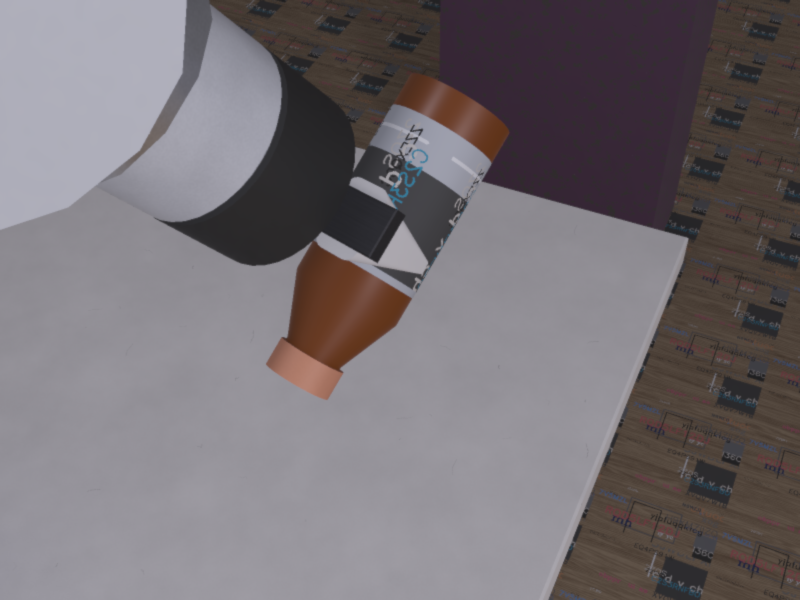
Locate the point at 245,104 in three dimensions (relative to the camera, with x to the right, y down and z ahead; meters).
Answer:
(-0.048, -0.061, 0.343)

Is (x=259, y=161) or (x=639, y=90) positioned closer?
(x=259, y=161)

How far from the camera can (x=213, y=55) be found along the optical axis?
1.087ft

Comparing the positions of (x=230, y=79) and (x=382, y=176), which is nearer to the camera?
(x=230, y=79)

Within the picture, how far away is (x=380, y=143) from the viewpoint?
1.464 feet

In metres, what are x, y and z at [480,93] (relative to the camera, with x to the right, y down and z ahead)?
(0.140, -0.360, 1.915)

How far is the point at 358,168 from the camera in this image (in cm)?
45.1

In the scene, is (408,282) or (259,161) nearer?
(259,161)

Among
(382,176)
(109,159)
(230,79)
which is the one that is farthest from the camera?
(382,176)

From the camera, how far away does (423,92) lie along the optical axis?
0.442 m

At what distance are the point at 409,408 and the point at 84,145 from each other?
1.625ft

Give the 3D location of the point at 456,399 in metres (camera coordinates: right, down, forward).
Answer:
(0.039, 0.069, 0.762)

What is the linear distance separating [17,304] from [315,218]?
522 millimetres

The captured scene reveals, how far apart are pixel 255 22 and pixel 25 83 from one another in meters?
2.545

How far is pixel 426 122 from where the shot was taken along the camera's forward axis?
17.23 inches

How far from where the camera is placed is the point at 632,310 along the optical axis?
82.0cm

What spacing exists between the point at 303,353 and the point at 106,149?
0.572 ft

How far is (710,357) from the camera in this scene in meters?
1.920

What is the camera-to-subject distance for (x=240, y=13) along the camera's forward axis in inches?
108.06

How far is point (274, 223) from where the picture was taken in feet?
1.224

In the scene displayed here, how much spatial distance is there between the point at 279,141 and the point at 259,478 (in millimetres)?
401

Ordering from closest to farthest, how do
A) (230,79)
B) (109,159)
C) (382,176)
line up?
(109,159) → (230,79) → (382,176)

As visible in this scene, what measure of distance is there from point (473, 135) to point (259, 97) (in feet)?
0.388
